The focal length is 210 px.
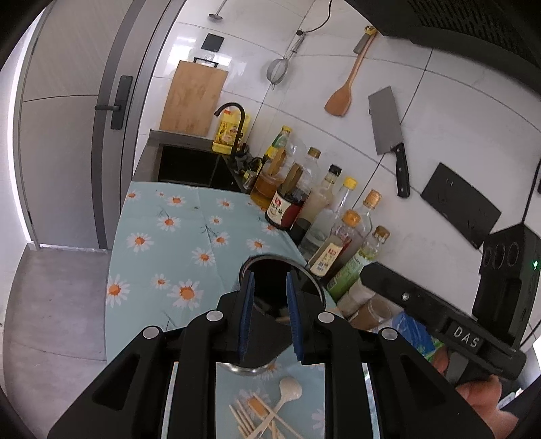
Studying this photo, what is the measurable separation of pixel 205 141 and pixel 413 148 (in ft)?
3.11

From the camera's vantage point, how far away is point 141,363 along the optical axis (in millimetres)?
48

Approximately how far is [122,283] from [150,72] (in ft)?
3.10

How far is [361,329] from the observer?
0.39 m

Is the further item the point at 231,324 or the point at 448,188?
the point at 448,188

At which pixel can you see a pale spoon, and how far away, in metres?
(287, 393), 0.239 metres

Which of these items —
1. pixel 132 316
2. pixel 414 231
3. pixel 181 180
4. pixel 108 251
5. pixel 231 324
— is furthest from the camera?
pixel 108 251

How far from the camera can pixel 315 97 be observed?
0.64 metres

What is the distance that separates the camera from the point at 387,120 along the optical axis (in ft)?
1.32

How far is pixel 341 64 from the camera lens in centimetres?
52.7

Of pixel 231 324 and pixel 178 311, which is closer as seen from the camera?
pixel 231 324

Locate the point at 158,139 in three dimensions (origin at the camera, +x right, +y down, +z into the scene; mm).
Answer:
(-570, -433, 870)

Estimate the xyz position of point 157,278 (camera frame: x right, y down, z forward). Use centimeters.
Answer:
(-21.0, 9.7, 33.5)

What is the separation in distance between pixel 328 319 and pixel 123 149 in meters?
1.19

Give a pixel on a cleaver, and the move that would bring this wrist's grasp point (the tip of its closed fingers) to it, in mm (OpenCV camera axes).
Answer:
(389,132), offset (280, -259, 275)

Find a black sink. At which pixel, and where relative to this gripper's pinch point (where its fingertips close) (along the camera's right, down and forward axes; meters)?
[189, 167], offset (-0.415, -0.330, 0.842)

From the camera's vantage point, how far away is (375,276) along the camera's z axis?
13.7cm

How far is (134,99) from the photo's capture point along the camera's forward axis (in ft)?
2.31

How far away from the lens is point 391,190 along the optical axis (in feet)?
1.38

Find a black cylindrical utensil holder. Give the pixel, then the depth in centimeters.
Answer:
(271, 297), 28.7 centimeters

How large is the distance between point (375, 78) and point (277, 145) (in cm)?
41.9
